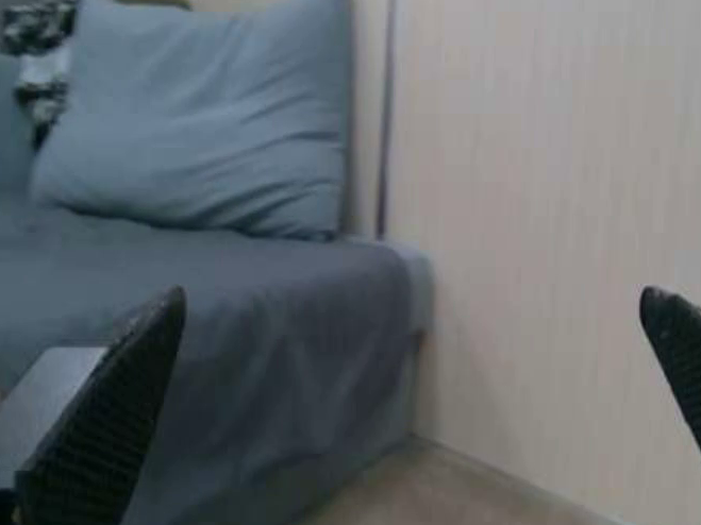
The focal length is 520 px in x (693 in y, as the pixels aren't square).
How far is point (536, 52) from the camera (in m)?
0.877
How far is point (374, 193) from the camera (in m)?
1.103
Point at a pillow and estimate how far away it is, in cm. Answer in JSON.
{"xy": [206, 120], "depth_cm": 100.5}
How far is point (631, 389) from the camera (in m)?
0.858
